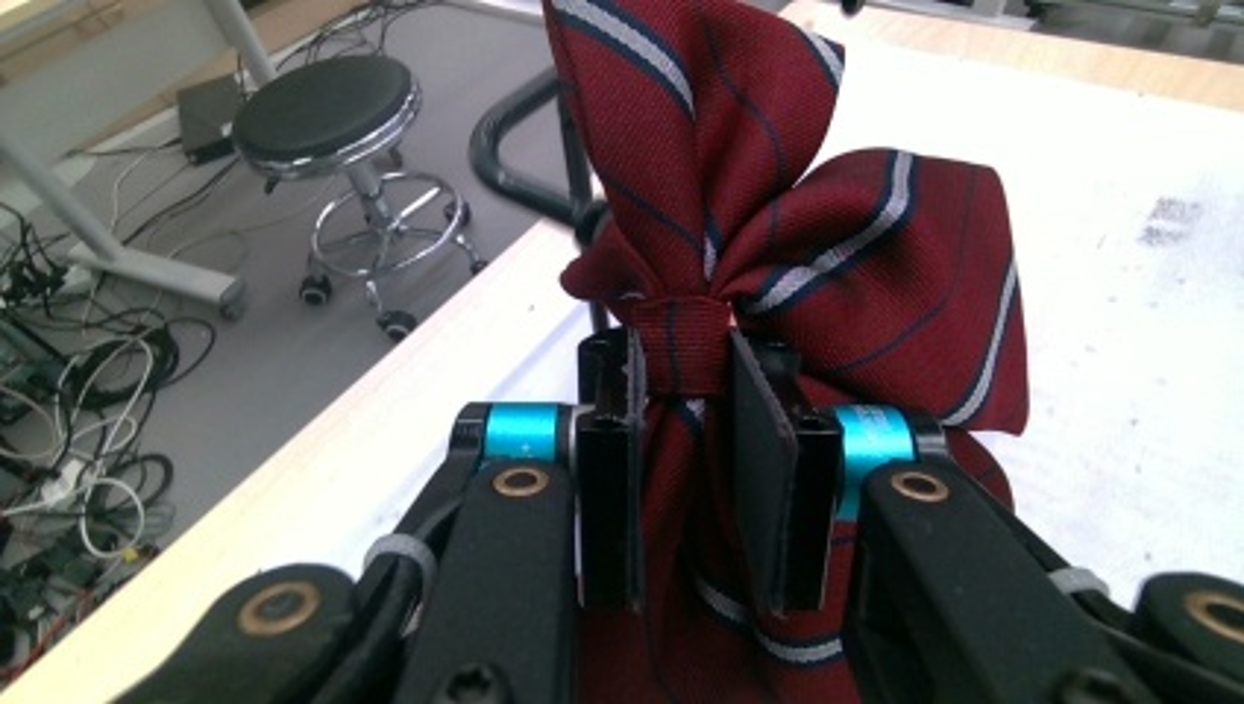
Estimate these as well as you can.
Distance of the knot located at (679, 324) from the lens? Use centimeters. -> 9.4 cm
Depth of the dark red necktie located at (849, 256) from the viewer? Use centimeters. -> 9.8 cm
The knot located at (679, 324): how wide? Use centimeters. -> 1.3 cm
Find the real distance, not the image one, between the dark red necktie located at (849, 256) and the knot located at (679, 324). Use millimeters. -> 29 mm
